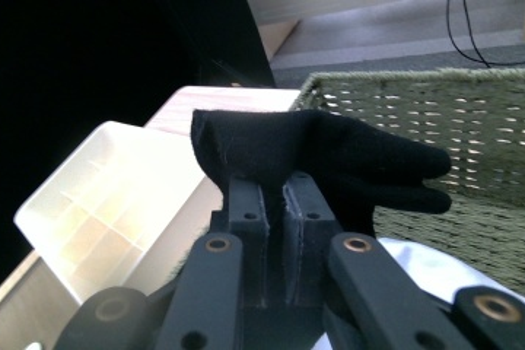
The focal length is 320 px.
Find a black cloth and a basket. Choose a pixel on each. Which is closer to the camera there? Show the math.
Black cloth: pixel (318, 153), depth ≈ 11.1 cm
Basket: pixel (479, 110), depth ≈ 20.2 cm
Depths: 11.1 < 20.2
Closer to the camera: black cloth
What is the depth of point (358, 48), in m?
1.551
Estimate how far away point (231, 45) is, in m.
1.408
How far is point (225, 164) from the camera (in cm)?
10.5
